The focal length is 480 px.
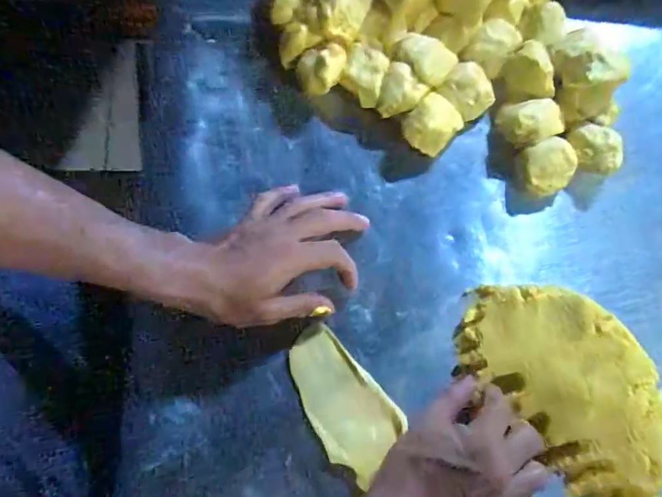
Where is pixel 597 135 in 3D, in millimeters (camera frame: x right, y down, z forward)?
(254, -108, 439)

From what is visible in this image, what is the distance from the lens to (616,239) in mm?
458

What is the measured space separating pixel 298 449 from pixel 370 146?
0.966ft

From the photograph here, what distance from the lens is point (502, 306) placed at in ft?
1.40

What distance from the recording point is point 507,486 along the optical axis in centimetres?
34.8

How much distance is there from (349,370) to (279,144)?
233mm

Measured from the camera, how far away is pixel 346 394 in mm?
430

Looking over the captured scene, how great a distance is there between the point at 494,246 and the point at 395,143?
0.465 ft

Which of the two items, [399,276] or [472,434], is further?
[399,276]

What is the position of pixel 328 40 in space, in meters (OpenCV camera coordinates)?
(-0.002, -0.197, 0.452)

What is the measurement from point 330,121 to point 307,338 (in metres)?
0.22

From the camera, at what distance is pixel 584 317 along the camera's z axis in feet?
1.32

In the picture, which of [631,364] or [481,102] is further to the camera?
[481,102]

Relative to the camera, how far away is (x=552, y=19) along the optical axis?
45.0cm

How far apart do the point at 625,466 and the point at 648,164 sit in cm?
29.6

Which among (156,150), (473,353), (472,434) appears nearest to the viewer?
(472,434)

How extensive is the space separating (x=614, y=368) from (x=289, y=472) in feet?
0.96

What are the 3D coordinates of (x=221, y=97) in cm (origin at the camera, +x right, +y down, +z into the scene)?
(-11.2, -15.4, 49.5)

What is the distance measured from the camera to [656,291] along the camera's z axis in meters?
0.44

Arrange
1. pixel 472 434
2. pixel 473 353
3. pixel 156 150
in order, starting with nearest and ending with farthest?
pixel 472 434
pixel 473 353
pixel 156 150

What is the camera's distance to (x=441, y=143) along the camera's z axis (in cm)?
45.7

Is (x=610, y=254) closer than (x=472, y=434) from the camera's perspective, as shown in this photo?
No

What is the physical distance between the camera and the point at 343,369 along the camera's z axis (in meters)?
0.43
